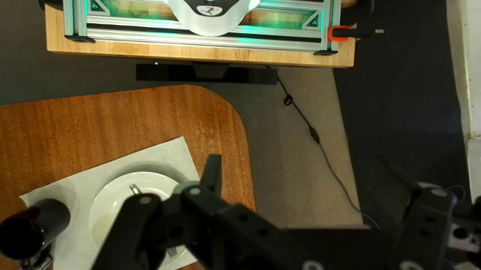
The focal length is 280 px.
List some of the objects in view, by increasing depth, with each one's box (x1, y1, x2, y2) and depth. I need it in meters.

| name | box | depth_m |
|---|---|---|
| aluminum frame | [64, 0, 341, 52] | 0.490 |
| black mug | [0, 199, 70, 264] | 0.542 |
| white plate | [89, 172, 186, 269] | 0.579 |
| white paper placemat | [20, 137, 200, 270] | 0.589 |
| black cable | [277, 74, 380, 231] | 1.407 |

